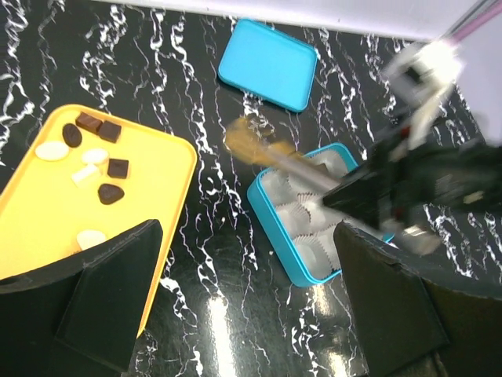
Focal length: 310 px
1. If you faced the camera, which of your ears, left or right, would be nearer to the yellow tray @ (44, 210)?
right
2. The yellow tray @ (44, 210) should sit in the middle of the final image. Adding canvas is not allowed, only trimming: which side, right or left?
right
